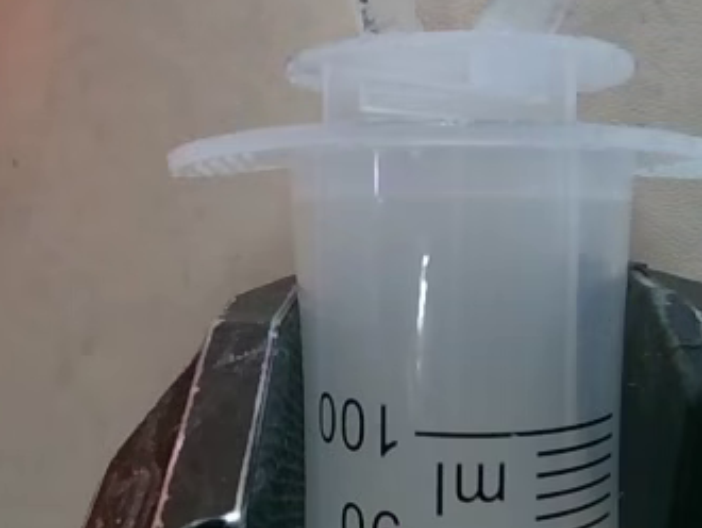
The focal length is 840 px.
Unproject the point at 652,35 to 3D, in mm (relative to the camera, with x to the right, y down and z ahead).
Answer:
(39, -29, 107)

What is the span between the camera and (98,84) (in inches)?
4.47

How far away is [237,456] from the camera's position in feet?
0.216

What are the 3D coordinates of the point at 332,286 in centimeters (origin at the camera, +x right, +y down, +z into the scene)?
(-0.2, 0.2, 8.2)

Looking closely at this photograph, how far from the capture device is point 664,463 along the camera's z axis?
0.238 ft

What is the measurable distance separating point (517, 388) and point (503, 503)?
0.036 feet

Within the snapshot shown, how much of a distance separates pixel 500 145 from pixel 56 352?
68 mm

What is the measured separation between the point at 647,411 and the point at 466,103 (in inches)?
1.31

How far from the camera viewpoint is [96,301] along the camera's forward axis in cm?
11.2

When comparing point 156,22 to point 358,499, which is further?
point 156,22

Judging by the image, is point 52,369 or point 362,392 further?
point 52,369

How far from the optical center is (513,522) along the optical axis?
0.079m

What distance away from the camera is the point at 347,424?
82 mm

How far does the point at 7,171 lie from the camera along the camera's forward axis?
0.114 m

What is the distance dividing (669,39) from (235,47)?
57mm

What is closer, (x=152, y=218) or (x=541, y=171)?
(x=541, y=171)

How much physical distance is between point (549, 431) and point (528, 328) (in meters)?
0.010

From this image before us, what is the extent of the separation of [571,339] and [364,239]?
22 mm

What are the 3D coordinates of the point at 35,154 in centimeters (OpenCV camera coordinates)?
(-4.3, -1.5, 11.4)

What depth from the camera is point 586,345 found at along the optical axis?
3.20 inches

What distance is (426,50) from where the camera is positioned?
0.079 meters
